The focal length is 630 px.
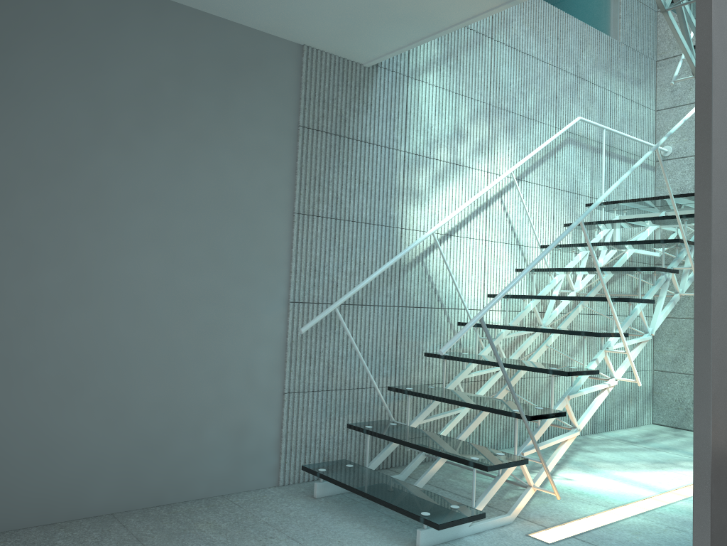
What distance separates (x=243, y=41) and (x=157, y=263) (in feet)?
3.41

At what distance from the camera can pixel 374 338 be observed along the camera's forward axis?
3.12 metres

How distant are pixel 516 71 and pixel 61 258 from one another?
2.85 meters

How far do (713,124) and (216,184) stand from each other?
200 centimetres

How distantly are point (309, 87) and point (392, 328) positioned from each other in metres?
1.25

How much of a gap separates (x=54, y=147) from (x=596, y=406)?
246 centimetres

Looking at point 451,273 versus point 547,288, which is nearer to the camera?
point 451,273

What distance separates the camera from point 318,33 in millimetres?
2792

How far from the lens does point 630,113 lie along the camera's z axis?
4.72 meters

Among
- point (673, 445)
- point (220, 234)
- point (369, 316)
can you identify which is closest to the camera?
point (220, 234)

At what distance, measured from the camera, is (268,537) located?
2181 mm

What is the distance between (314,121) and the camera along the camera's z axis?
2.94m

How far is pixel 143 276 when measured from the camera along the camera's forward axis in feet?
8.00

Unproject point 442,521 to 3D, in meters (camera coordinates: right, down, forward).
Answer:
(0.26, 0.90, 2.10)

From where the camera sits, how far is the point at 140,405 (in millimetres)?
2416

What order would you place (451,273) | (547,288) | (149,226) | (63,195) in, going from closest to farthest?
(63,195)
(149,226)
(451,273)
(547,288)

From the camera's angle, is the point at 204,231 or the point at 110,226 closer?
the point at 110,226

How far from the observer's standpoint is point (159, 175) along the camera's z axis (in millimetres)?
2490

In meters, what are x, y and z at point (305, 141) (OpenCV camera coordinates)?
(-0.27, -0.51, 2.91)

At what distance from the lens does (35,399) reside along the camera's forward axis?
2192 mm

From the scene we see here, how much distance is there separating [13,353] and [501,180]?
2709mm

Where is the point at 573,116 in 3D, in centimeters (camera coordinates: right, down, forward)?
(142, -91, 425)
